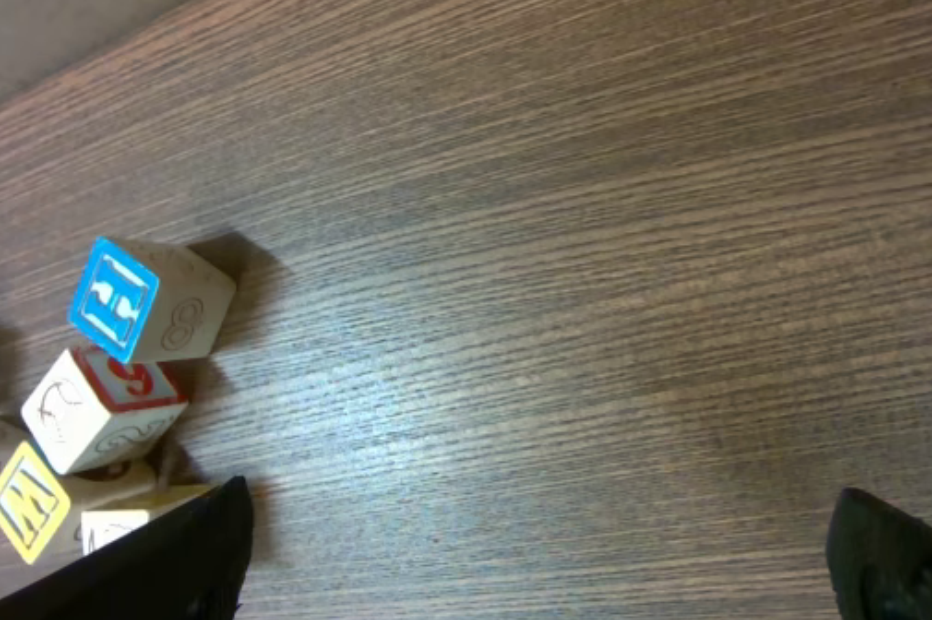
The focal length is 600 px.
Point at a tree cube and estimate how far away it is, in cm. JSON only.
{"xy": [154, 296], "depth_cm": 17.7}
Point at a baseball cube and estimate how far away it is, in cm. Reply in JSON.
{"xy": [39, 500], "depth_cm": 18.8}
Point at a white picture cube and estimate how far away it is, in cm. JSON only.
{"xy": [126, 513], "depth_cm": 17.6}
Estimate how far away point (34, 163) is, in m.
0.235
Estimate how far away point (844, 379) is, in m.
0.147
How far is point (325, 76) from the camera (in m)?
0.195
